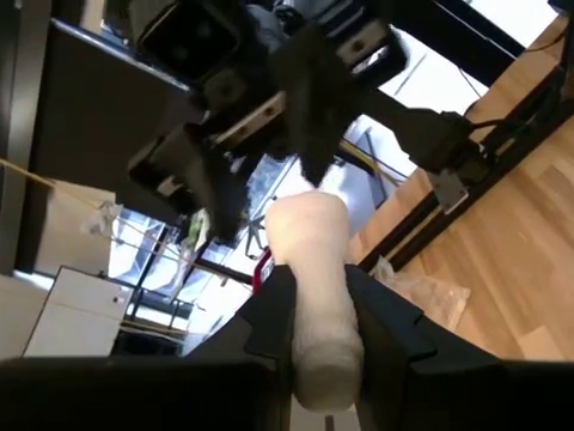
The picture puts the surface at column 136, row 297 at a depth of 4.54 m.
The camera depth at the surface at column 462, row 254 is 0.62 m.
The camera depth at the surface at column 178, row 156 is 0.24 m.
The distance from the camera to the surface at column 389, row 283 is 0.70 m.
Between the surface at column 17, row 143 and the surface at column 30, row 304, the object deeper in the scene is the surface at column 30, row 304.
